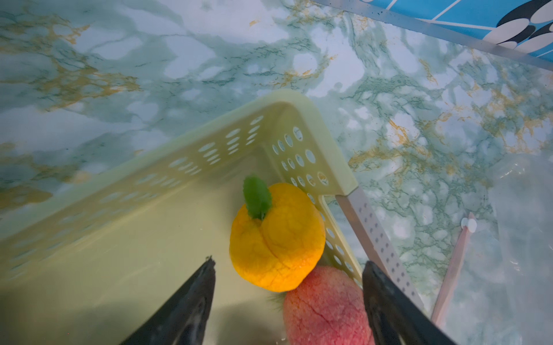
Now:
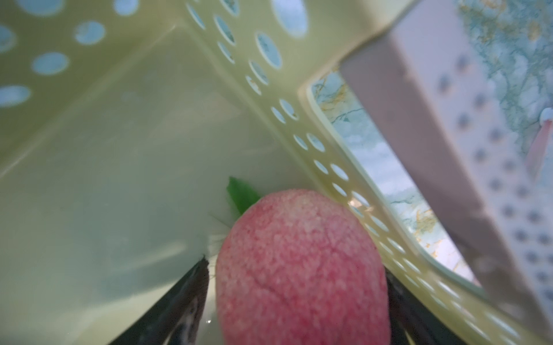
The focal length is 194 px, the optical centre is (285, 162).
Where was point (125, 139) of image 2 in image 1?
[222, 193]
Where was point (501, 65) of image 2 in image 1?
[430, 186]
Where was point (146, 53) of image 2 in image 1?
[244, 155]
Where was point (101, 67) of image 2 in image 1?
[226, 160]
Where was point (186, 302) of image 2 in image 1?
on the gripper
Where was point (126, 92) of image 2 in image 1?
[230, 171]
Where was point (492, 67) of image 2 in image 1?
[425, 186]
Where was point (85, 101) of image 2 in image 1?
[211, 173]
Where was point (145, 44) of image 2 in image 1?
[245, 152]
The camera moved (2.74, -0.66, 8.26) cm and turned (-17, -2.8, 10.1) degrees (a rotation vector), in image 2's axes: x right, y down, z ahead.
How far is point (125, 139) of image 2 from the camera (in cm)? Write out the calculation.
In image 1: (222, 193)
Lens distortion: small
Corrected for the turn = (222, 193) rotated by (17, 2.8, -10.1) degrees = (234, 145)
Parallax in x = 234 − 125 = 109 px
Pixels from centre = 234 − 285 = -51 px
Depth = (focal length × move right − pixels from centre × move ahead) ÷ parallax = (194 × 2.74 − (-51) × 8.26) ÷ 109 = (531.56 − (-421.26)) ÷ 109 = 952.82 ÷ 109 = 8.7 cm
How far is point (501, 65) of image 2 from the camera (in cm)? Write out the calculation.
In image 1: (430, 186)
Lens distortion: small, but non-square pixels can throw off triangulation
Estimated depth ≈ 14.8 cm
